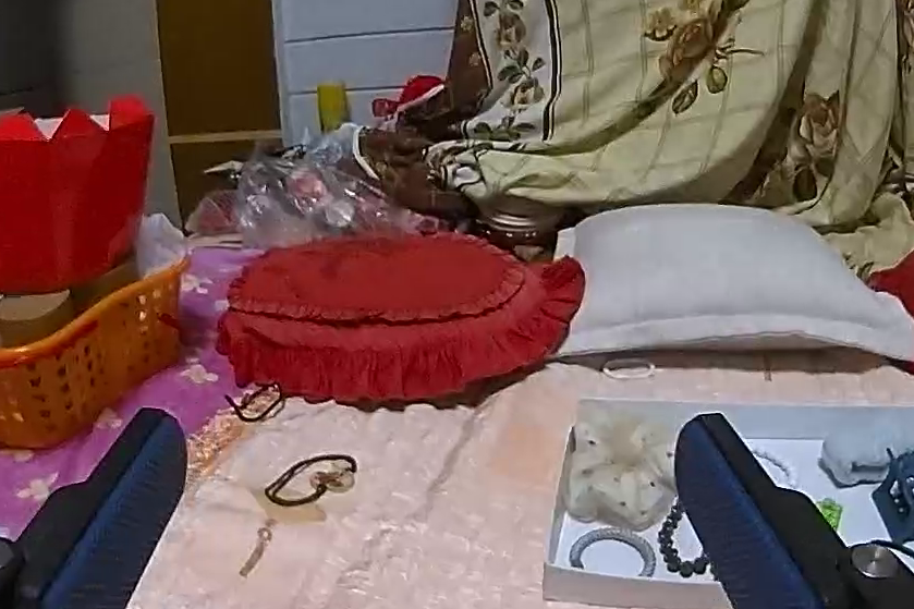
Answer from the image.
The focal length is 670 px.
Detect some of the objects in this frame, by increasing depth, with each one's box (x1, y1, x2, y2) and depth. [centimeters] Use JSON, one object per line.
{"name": "red ruffled pillow", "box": [217, 234, 584, 401], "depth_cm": 62.7}
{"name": "black hair tie", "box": [226, 382, 287, 423], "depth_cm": 63.3}

